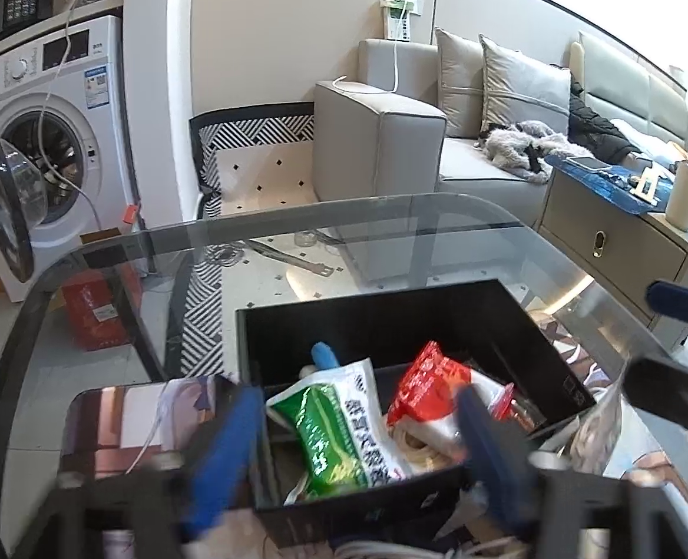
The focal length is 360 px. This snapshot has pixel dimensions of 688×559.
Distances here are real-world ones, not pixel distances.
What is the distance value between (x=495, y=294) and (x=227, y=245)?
0.33m

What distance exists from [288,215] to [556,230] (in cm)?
68.8

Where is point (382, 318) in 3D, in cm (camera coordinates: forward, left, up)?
(23.1, -2.5, -2.5)

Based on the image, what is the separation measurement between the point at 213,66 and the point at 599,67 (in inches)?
79.76

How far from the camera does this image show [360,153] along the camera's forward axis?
0.96 m

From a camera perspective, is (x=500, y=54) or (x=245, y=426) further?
(x=500, y=54)

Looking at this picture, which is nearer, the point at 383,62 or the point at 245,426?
the point at 245,426

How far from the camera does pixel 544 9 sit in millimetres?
1305

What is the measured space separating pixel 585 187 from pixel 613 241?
0.466ft

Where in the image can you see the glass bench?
(63, 280)

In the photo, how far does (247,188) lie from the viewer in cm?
157.1

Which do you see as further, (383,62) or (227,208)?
(227,208)

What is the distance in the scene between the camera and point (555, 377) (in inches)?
7.21

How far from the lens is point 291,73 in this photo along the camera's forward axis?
133.7 cm

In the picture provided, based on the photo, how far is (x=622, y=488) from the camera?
56 millimetres

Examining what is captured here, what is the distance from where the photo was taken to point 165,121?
2.808 feet

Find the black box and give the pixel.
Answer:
(548, 351)

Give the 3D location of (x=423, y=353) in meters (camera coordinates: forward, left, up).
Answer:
(0.214, -0.048, -0.045)

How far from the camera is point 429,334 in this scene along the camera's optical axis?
9.81 inches
